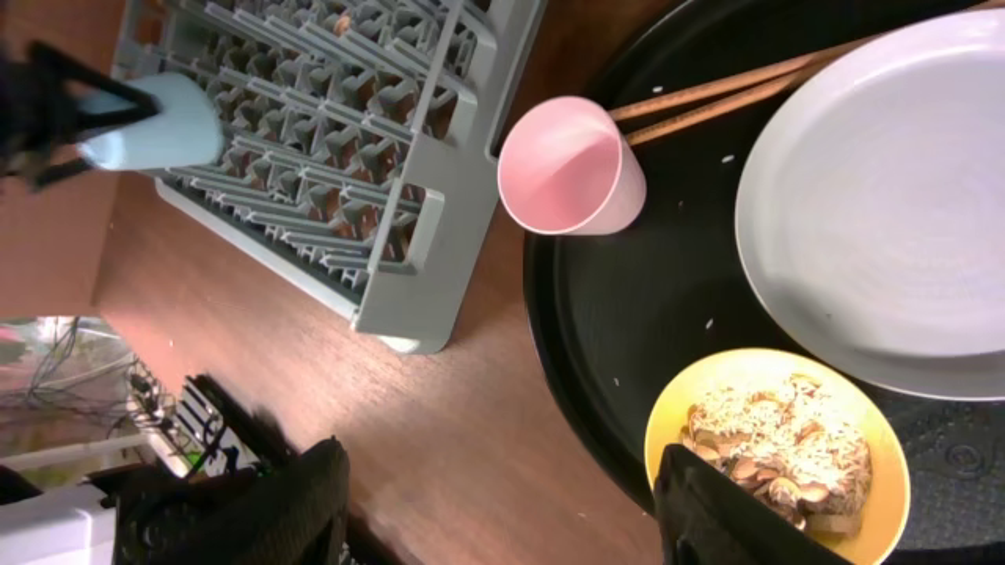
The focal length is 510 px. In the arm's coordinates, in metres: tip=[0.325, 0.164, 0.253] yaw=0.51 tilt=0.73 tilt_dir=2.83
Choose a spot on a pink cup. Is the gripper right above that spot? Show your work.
Pink cup: at (570, 171)
Going straight down, the gripper lands at: (706, 372)
Offset right in the image: about -0.077 m
Offset up in the image: about 0.123 m
Image right, in the arm's axes = (cos(yaw), sin(yaw)) = (cos(0.51), sin(0.51)) = (0.873, 0.488)
Image up, in the arm's axes = (-sin(yaw), cos(yaw)) = (-0.488, 0.873)
Move = offset right * image right + offset up * image up = -0.077 * (0.873, 0.488) + 0.123 * (-0.488, 0.873) = (-0.127, 0.070) m
Target = tip + move = (0.325, 0.164) + (-0.127, 0.070) = (0.198, 0.234) m
Distance to move = sqrt((-0.127)^2 + 0.070^2) = 0.145 m
Lined up (within 0.02 m)? 0.145 >= 0.02, so no
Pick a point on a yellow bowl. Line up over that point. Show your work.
Yellow bowl: at (741, 363)
Going straight down, the gripper lands at: (706, 372)
Offset right in the image: about 0.018 m
Offset up in the image: about 0.006 m
Image right, in the arm's axes = (cos(yaw), sin(yaw)) = (cos(0.51), sin(0.51)) = (0.873, 0.488)
Image up, in the arm's axes = (-sin(yaw), cos(yaw)) = (-0.488, 0.873)
Move = offset right * image right + offset up * image up = 0.018 * (0.873, 0.488) + 0.006 * (-0.488, 0.873) = (0.013, 0.014) m
Target = tip + move = (0.325, 0.164) + (0.013, 0.014) = (0.338, 0.178) m
Distance to move = sqrt(0.013^2 + 0.014^2) = 0.019 m
Already lined up (within 0.02 m)? 0.019 < 0.02, so yes
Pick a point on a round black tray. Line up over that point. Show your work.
Round black tray: at (644, 305)
Going straight down, the gripper lands at: (706, 372)
Offset right in the image: about -0.043 m
Offset up in the image: about 0.039 m
Image right, in the arm's axes = (cos(yaw), sin(yaw)) = (cos(0.51), sin(0.51)) = (0.873, 0.488)
Image up, in the arm's axes = (-sin(yaw), cos(yaw)) = (-0.488, 0.873)
Move = offset right * image right + offset up * image up = -0.043 * (0.873, 0.488) + 0.039 * (-0.488, 0.873) = (-0.057, 0.013) m
Target = tip + move = (0.325, 0.164) + (-0.057, 0.013) = (0.268, 0.177) m
Distance to move = sqrt((-0.057)^2 + 0.013^2) = 0.058 m
Already lined up (within 0.02 m)? 0.058 >= 0.02, so no
